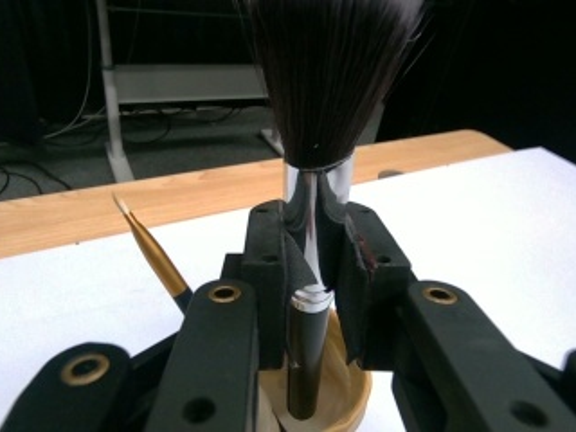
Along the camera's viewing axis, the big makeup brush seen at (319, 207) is 8.8 centimeters out.
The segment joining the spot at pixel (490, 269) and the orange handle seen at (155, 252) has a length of 29.4 centimeters.
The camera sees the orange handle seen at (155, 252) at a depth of 14.0 centimeters.
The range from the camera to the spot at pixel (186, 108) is 209.7 centimeters.
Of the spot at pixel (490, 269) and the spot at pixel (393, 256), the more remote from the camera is the spot at pixel (490, 269).
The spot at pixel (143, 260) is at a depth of 27.9 centimeters.
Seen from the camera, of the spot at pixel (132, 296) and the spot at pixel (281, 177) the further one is the spot at pixel (281, 177).
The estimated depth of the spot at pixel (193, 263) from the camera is 28.4 centimeters.
